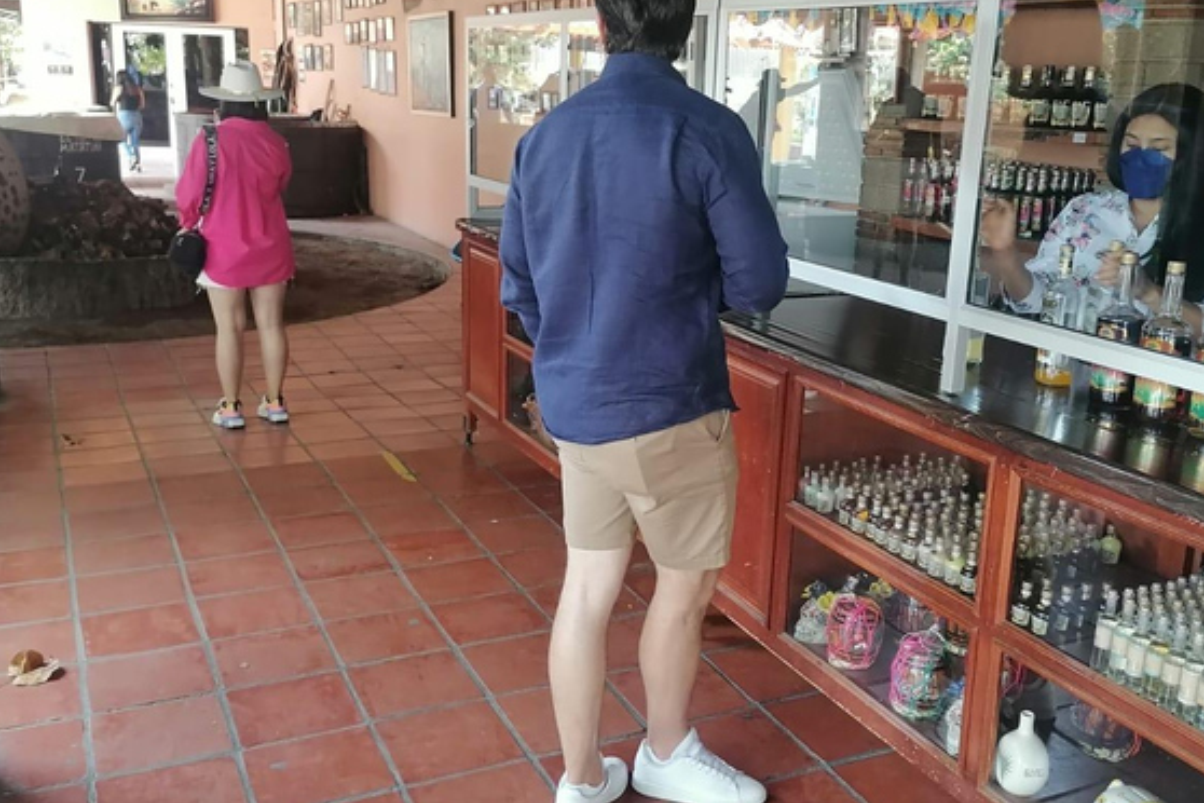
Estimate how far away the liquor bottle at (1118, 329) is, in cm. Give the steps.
Edge pixels: (1132, 251), (1104, 413)
Real span ≈ 33.3 cm
Apparent span = sqrt((1132 - 1104)^2 + (413 - 251)^2) = 164 px
Focal length ≈ 1160 px
Depth = focal length * real span / apparent span = 1160 * 33.3 / 164 = 235.5 cm
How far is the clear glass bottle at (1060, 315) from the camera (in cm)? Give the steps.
Edge pixels: (1067, 242), (1050, 388)
Real span ≈ 32.4 cm
Apparent span = sqrt((1067 - 1050)^2 + (388 - 242)^2) = 147 px
Depth = focal length * real span / apparent span = 1160 * 32.4 / 147 = 255.7 cm
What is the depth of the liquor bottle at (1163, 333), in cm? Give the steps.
Edge pixels: (1179, 262), (1152, 423)
Real span ≈ 32.3 cm
Apparent span = sqrt((1179 - 1152)^2 + (423 - 262)^2) = 163 px
Depth = focal length * real span / apparent span = 1160 * 32.3 / 163 = 229.9 cm
